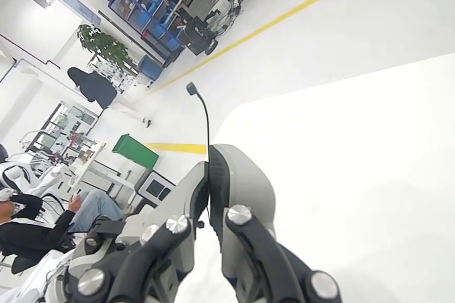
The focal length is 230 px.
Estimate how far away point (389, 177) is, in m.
0.245
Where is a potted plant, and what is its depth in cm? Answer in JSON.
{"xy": [103, 46], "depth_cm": 489.1}
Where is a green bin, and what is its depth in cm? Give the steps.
Location: (136, 152)
Edge pixels: (117, 141), (156, 161)
Size in the image = √((156 − 117)² + (161 − 141)²) = 44 px
Real size ≈ 48.9 cm
Distance = focal length × real size / size in the image = 230 × 48.9 / 44 = 255.6 cm
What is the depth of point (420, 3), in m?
1.188
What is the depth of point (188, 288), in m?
0.369
